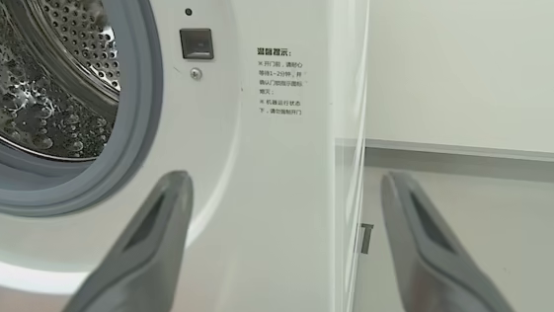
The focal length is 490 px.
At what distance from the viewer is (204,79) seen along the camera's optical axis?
32.4 centimetres

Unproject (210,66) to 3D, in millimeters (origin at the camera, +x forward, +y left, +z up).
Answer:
(318, 44, 59)

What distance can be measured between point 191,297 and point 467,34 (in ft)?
2.17

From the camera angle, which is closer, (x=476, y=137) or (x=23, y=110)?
(x=23, y=110)

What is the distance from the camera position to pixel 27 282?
452mm

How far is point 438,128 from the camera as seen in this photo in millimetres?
942

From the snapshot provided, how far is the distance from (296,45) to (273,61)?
1.7 cm

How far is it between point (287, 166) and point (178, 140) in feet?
0.28

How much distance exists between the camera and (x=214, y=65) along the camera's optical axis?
1.039 feet

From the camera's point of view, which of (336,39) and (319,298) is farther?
(319,298)

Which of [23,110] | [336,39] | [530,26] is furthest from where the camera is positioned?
[530,26]

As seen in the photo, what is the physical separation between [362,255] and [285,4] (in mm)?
600

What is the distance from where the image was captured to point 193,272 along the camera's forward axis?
393 mm

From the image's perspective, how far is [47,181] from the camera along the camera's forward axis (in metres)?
0.43

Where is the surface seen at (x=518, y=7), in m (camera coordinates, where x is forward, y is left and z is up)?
(0.783, -0.391, 0.241)

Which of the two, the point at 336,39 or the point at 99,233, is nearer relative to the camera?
the point at 336,39

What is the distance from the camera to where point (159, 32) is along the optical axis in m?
0.31

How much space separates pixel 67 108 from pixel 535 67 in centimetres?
76.6

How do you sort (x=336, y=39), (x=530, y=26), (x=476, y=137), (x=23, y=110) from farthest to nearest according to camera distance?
1. (x=476, y=137)
2. (x=530, y=26)
3. (x=23, y=110)
4. (x=336, y=39)

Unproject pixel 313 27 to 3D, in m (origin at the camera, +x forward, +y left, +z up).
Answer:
(0.275, -0.020, 0.073)

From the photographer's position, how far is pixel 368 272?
2.512 feet

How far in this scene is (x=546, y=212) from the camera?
88.6 cm

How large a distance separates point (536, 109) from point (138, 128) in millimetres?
772
